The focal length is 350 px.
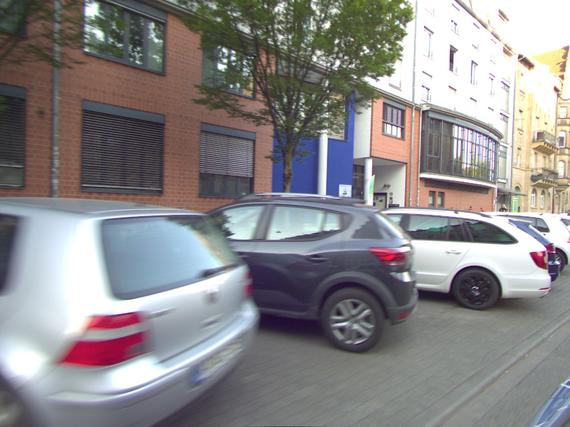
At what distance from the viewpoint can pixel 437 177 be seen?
2306 centimetres

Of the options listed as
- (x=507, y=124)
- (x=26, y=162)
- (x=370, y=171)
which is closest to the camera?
(x=26, y=162)

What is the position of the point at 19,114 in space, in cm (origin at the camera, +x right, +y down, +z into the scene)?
(-688, -247, 921)

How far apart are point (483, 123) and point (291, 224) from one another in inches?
1021

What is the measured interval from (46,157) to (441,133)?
2103 cm

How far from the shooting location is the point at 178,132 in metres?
11.8

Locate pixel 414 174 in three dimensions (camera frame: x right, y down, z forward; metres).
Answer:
(7.95, -2.32, 21.58)

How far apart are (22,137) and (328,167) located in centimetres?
1229

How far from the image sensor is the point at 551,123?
128 feet

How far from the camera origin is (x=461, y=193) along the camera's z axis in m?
25.9

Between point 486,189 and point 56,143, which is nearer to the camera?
point 56,143

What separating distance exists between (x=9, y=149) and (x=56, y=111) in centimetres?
146

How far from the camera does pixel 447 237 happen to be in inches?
216

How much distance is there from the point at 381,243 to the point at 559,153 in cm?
5166

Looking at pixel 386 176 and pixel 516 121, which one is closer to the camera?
pixel 386 176

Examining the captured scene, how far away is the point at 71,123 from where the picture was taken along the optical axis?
9.83 metres

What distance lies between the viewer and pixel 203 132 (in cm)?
1248

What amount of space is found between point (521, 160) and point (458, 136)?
54.4 ft

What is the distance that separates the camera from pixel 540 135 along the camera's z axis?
1389 inches

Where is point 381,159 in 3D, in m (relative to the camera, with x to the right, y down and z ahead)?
(5.55, -2.99, 20.35)

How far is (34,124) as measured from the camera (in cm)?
927

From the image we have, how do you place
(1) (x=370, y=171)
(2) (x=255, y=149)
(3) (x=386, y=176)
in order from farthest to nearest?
(3) (x=386, y=176)
(1) (x=370, y=171)
(2) (x=255, y=149)

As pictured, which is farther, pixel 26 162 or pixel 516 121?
pixel 516 121
